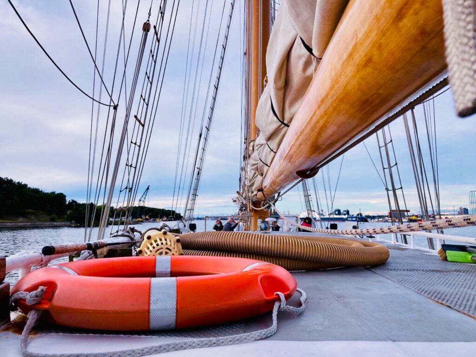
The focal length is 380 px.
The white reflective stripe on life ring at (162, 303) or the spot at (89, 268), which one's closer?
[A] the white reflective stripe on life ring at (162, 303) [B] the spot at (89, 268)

[A] the white reflective stripe on life ring at (162, 303)

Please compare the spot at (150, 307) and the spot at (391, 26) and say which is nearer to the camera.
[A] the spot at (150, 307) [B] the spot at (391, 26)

[B] the spot at (391, 26)

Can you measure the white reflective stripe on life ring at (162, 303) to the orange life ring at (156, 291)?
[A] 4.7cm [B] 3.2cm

[B] 3.2cm

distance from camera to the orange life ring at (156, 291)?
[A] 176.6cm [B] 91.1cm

[B] 91.1cm

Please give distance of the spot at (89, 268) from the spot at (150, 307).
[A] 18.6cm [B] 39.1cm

[B] 39.1cm

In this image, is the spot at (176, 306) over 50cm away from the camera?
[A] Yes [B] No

[A] Yes

